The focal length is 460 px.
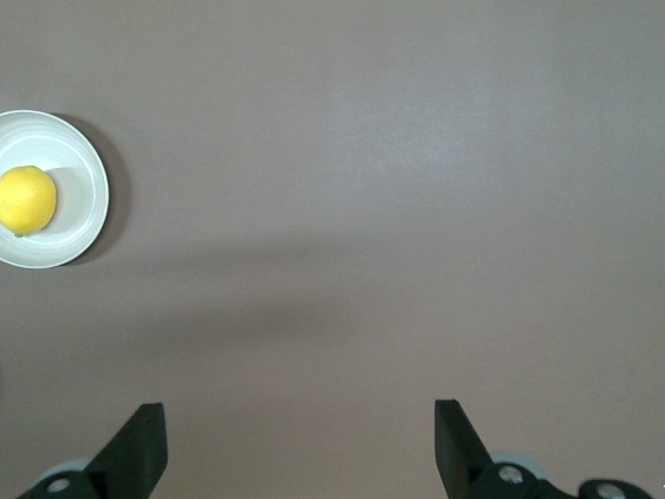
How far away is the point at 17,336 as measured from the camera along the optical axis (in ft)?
2.034

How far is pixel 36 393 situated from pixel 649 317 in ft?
2.737

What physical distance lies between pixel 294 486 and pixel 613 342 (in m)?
0.476

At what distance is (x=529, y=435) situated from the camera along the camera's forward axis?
0.625 meters

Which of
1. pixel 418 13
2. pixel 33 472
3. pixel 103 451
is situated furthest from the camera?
pixel 33 472

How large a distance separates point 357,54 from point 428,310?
33.6 cm

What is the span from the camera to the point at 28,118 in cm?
56.2

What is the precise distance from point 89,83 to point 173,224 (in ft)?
0.672

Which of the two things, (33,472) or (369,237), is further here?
(33,472)

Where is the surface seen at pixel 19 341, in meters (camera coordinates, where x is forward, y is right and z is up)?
(0.621, -0.427, -0.125)

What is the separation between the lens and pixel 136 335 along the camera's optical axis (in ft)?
2.021

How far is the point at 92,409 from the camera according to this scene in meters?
0.633

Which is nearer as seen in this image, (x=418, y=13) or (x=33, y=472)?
(x=418, y=13)

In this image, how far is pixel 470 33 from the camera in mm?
552

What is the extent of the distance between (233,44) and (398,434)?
55.4 centimetres

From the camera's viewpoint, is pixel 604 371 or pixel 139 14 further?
pixel 604 371

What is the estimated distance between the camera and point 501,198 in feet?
1.902

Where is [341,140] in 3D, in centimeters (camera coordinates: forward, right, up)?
(57.3, 1.1, 13.8)

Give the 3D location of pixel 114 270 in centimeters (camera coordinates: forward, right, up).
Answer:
(60.4, -28.9, -2.7)

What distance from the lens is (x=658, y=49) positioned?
550mm

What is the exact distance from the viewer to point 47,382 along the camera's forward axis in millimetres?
629

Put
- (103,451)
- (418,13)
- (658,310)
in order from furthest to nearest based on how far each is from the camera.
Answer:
1. (658,310)
2. (418,13)
3. (103,451)

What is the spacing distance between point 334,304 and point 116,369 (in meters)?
0.311
